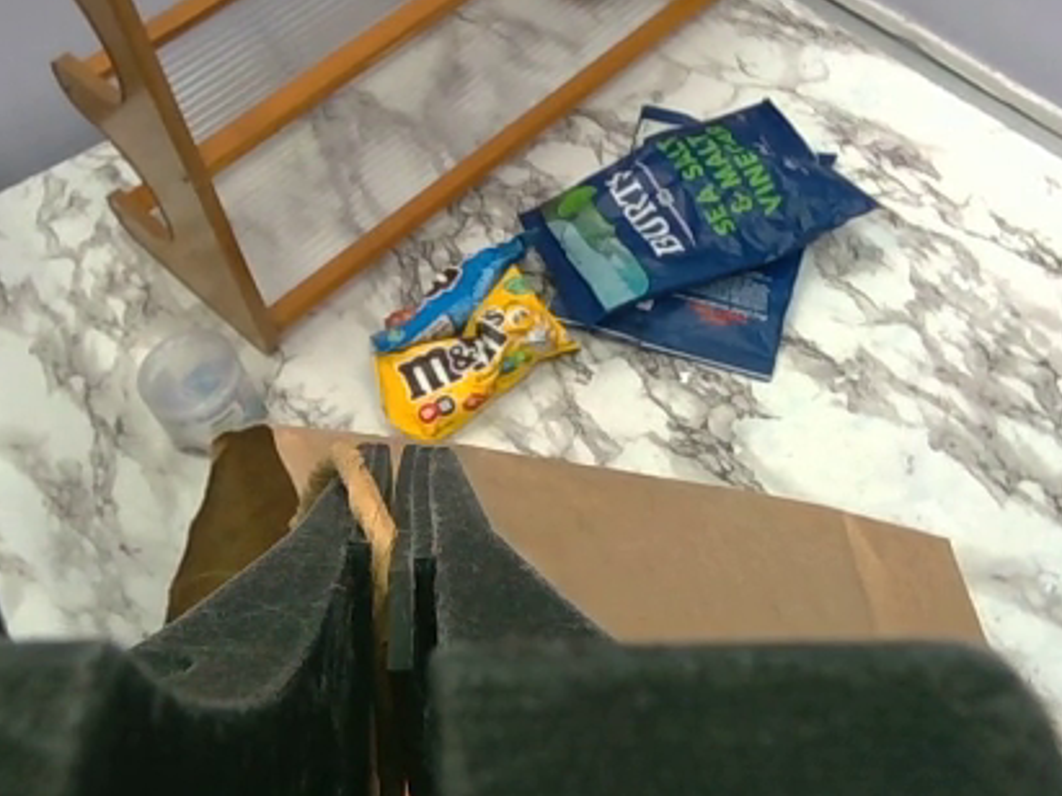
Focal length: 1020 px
The physical length of the blue packet at (x=727, y=195) comes to roughly 177 millimeters.
The blue packet at (x=727, y=195) sits 616 millimeters from the camera.
From the look of it, the yellow packet at (x=437, y=381) is 583 millimeters from the camera.
